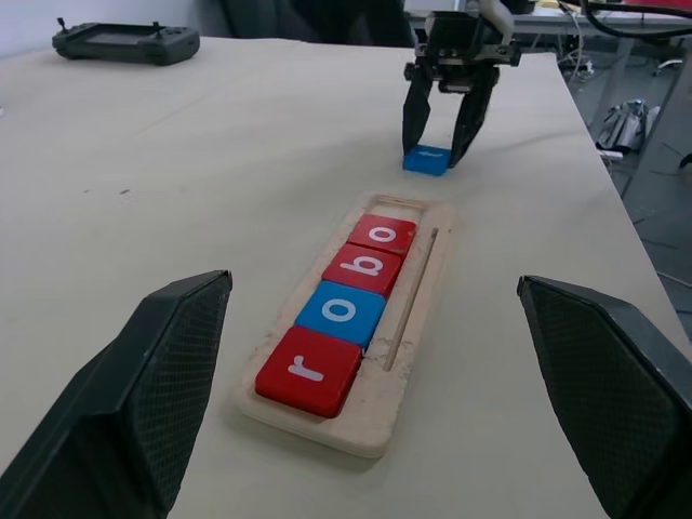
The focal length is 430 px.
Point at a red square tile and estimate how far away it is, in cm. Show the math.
Position in the image: (308, 372)
Edges: (269, 356), (351, 385)
Size in the image = sqrt((351 - 269)^2 + (385 - 356)^2) = 87 px
Real size ≈ 3.5 cm
Distance = focal length * real size / size in the image = 430 * 3.5 / 87 = 17.3 cm
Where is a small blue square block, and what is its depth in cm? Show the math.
Position in the image: (342, 313)
Edges: (309, 299), (376, 324)
Size in the image = sqrt((376 - 309)^2 + (324 - 299)^2) = 72 px
Real size ≈ 3.4 cm
Distance = focal length * real size / size in the image = 430 * 3.4 / 72 = 20.3 cm
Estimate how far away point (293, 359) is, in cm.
17.1
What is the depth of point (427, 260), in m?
0.240
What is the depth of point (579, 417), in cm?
7.6
